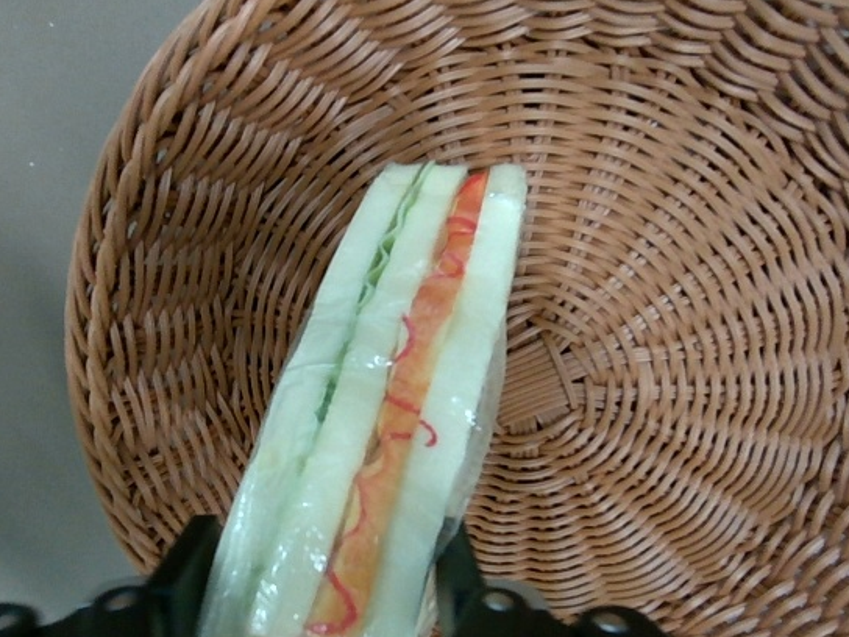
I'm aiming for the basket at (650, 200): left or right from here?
right
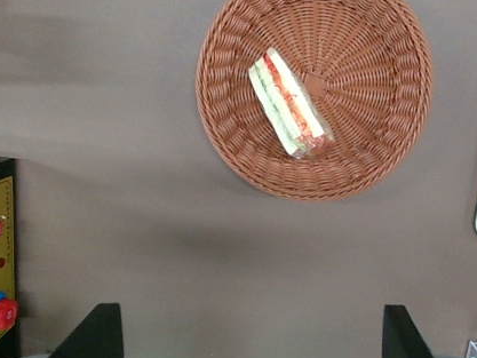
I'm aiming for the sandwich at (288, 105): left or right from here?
right
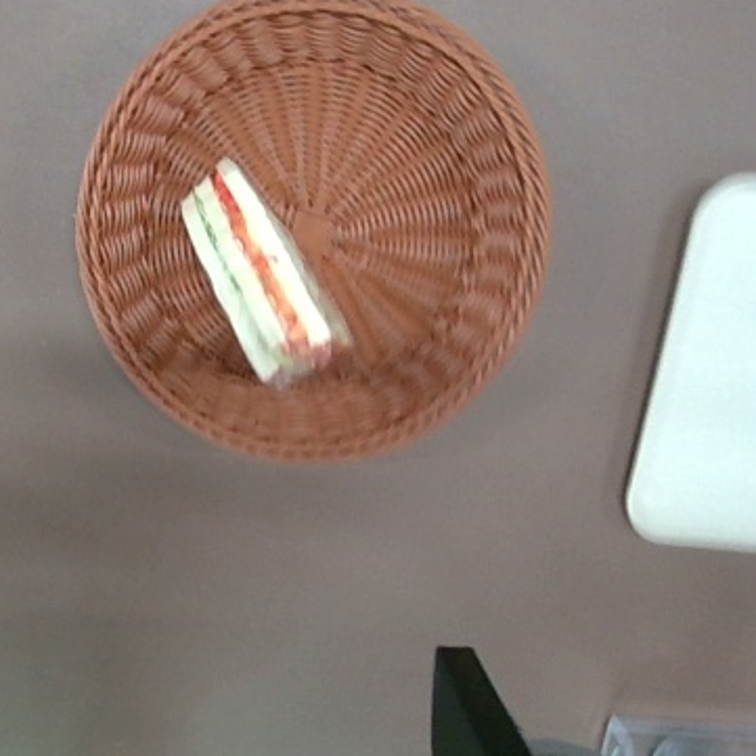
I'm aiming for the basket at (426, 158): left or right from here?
right
